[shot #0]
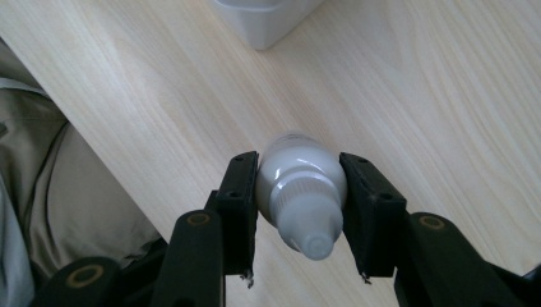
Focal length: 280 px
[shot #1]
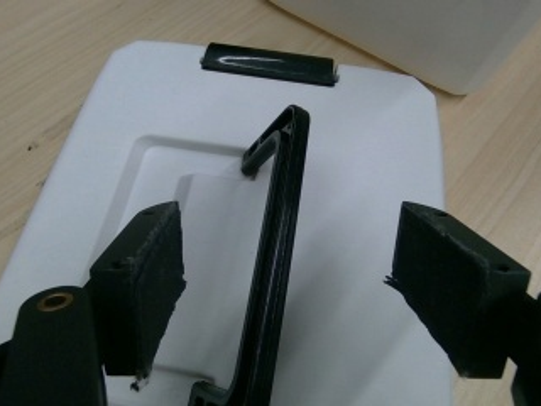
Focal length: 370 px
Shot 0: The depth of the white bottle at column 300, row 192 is 0.076 metres.
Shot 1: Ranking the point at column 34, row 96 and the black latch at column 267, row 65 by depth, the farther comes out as the point at column 34, row 96.
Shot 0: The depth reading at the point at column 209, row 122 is 0.219 metres.
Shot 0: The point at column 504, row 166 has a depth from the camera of 0.234 metres.
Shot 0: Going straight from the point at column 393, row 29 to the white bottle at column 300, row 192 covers 0.197 metres.
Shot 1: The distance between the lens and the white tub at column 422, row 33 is 0.193 metres.
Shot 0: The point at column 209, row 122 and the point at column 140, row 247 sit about 0.231 metres from each other.
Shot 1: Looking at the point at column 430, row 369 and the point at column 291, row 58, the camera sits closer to the point at column 430, row 369.
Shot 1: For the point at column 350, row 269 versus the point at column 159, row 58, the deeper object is the point at column 159, row 58.
